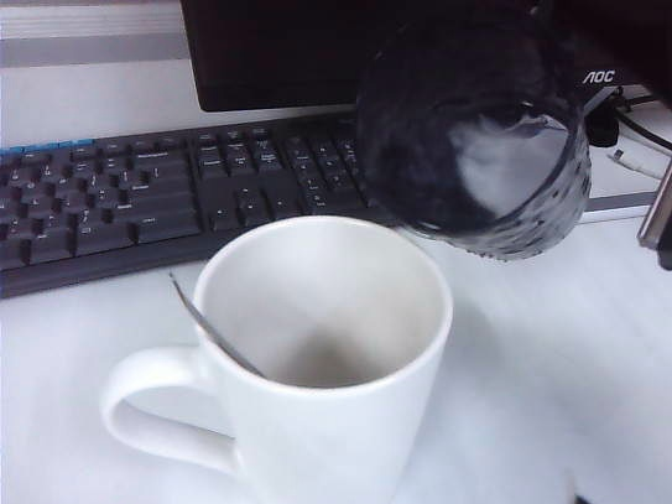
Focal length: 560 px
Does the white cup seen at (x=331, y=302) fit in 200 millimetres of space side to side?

yep

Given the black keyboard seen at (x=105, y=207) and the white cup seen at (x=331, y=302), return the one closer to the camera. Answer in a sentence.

The white cup is in front.

